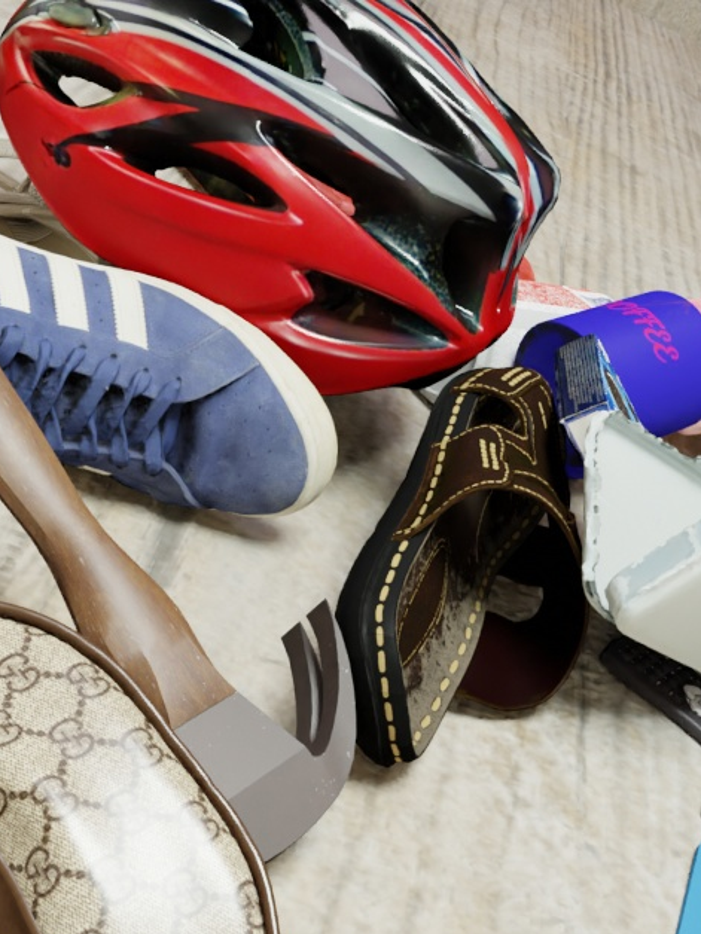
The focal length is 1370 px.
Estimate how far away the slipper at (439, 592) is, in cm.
58.5
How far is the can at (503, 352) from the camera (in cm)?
80.9
